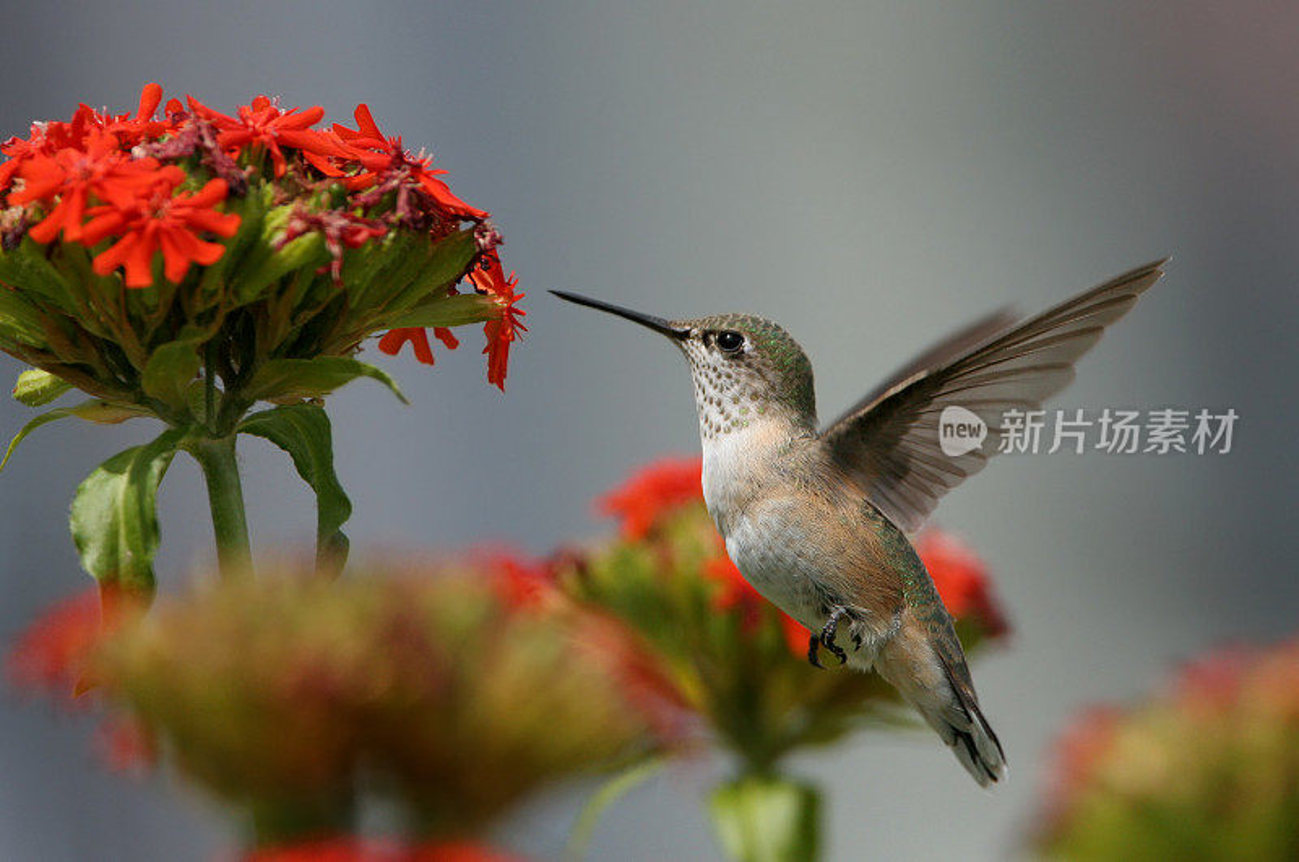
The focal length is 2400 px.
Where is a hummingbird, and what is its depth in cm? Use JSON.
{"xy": [869, 479], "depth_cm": 32.2}
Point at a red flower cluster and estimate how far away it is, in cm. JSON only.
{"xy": [744, 598], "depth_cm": 30.5}
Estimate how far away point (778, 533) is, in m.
0.297
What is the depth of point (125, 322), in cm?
24.7
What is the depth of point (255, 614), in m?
0.203
